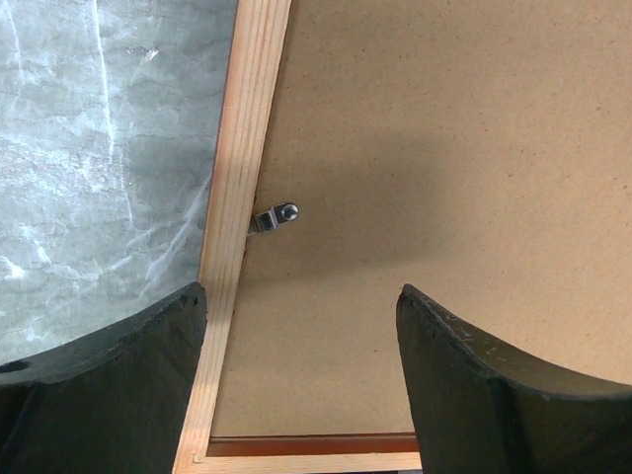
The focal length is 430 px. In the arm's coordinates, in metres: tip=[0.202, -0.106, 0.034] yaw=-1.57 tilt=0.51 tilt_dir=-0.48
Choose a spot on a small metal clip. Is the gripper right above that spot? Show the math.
Small metal clip: at (282, 212)
Where the gripper would land: (288, 259)
Offset right in the image ≈ -0.002 m
Offset up in the image ≈ 0.021 m
Image right, in the arm's axes = (cos(yaw), sin(yaw)) = (cos(-1.57), sin(-1.57)) = (0.001, -1.000)
Image up, in the arm's axes = (-sin(yaw), cos(yaw)) = (1.000, 0.001)
Move = offset right × image right + offset up × image up = -0.002 × (0.001, -1.000) + 0.021 × (1.000, 0.001) = (0.021, 0.002) m
Goal = tip + move = (0.202, -0.106) + (0.021, 0.002) = (0.223, -0.104) m
Length of the move = √(0.021² + 0.002²) = 0.021 m
Lined up (within 0.02 m)? 0.021 ≥ 0.02, so no
